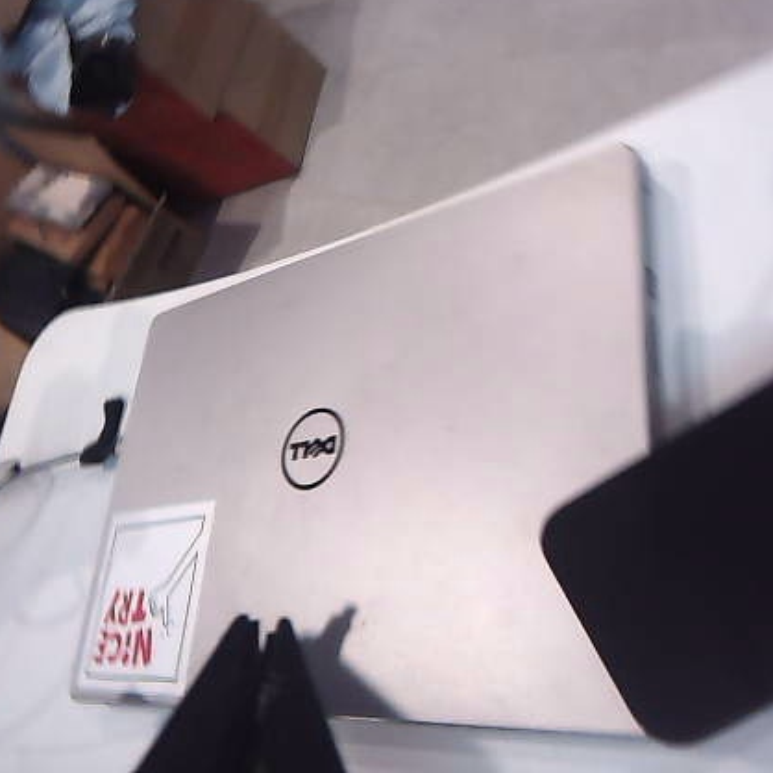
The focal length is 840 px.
Q1. To tow the black phone farther from the silver laptop, which way should the robot drag it, left or right?
A1. right

Q2. If the image's left-right axis were kept as is, which side of the silver laptop would the black phone be on: left or right?
A2. right

Q3. Reading the photo row by row from the top, which of the silver laptop or the black phone would you reach first?
A3. the silver laptop

Q4. If the photo is cropped starting at the upper edge, would the black phone be removed before the silver laptop?
A4. no

Q5. If this scene were split into depth-ordered layers for compositing, would the layer for the black phone sit below the layer for the silver laptop?
A5. no

